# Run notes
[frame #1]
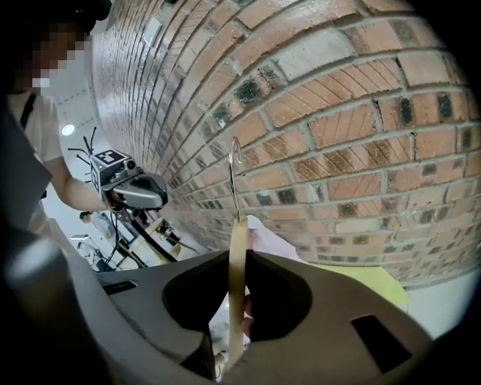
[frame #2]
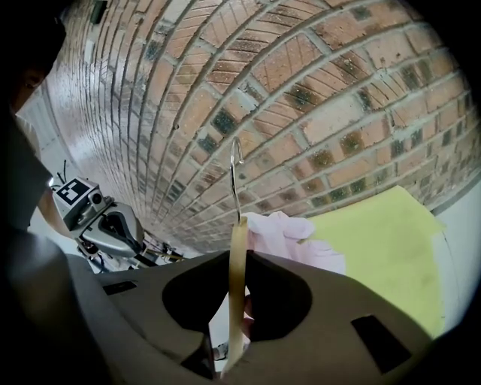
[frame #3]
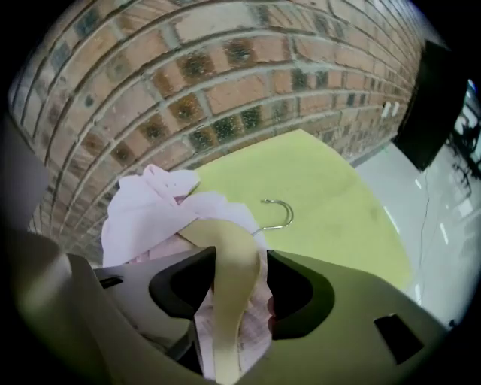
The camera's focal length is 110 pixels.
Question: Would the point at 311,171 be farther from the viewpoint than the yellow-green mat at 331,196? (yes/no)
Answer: Yes.

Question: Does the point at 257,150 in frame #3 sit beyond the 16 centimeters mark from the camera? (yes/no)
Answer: Yes.

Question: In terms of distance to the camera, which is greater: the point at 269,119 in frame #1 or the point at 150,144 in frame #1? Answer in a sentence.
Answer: The point at 150,144 in frame #1 is further away.

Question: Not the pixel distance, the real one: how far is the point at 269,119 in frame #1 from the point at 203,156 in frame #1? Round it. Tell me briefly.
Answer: 24 centimeters or so.

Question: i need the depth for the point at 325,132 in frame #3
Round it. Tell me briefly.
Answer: Close to 27 centimeters.

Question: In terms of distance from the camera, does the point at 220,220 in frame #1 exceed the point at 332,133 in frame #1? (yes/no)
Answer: Yes.

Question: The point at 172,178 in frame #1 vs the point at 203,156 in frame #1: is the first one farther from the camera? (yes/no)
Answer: Yes.

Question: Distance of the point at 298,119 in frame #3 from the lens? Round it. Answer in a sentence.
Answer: The point at 298,119 in frame #3 sits about 22 centimeters away.

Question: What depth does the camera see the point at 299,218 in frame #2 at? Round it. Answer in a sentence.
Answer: It's about 33 centimeters away.

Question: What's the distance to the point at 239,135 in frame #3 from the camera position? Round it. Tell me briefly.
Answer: Depth: 22 centimeters.

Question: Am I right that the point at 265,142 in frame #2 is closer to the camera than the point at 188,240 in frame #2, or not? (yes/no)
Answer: Yes.

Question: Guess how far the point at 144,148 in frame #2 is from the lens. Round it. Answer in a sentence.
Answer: It's roughly 32 centimeters from the lens.

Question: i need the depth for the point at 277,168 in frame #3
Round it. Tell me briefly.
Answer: Roughly 19 centimeters.

